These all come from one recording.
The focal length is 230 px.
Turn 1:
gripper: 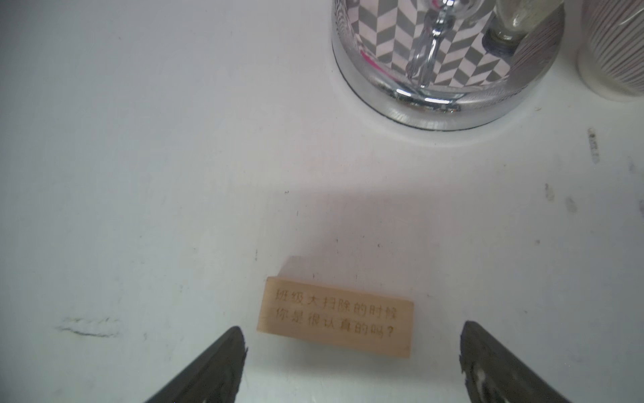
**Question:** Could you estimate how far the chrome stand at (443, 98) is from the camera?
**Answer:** 130 mm

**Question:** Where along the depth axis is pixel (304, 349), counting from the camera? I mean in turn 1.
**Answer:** 119 mm

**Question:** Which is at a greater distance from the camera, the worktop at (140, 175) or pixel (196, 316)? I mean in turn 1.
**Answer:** the worktop at (140, 175)

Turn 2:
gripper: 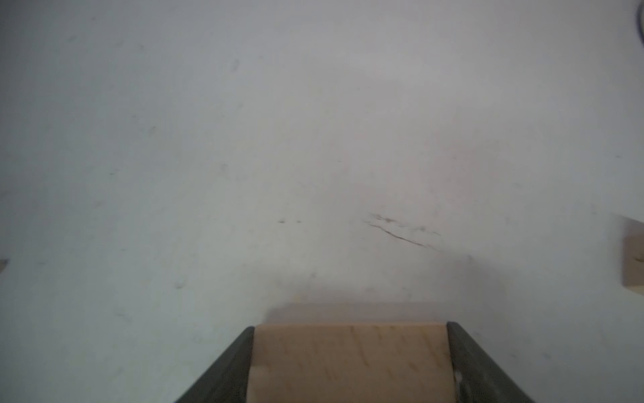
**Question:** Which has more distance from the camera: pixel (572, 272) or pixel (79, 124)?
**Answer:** pixel (79, 124)

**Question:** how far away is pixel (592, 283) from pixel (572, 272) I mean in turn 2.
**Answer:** 9 mm

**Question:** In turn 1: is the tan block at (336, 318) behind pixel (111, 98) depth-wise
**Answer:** no

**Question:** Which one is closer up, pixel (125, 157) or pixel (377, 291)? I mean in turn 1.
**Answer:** pixel (377, 291)

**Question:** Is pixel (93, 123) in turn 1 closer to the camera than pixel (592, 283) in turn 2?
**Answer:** no

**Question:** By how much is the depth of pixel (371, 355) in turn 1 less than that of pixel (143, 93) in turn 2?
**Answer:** 26 mm

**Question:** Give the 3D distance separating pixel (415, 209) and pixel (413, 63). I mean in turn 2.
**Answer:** 100 mm

